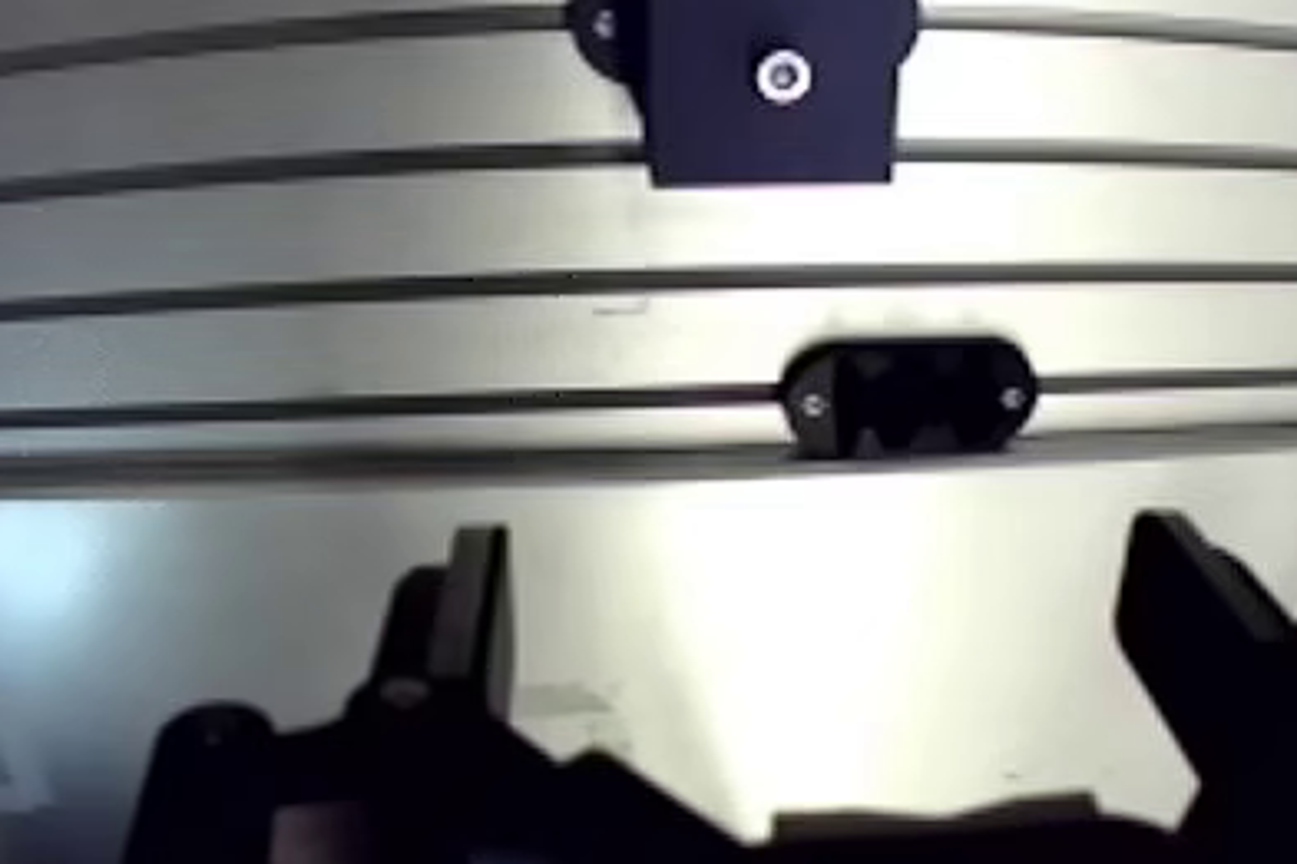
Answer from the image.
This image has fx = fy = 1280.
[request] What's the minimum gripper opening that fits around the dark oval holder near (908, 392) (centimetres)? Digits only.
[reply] 4.7
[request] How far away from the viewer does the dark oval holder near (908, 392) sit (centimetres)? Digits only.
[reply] 48.0
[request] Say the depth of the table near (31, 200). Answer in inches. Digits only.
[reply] 17.4
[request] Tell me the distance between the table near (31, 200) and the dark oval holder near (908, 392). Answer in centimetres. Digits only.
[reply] 34.3
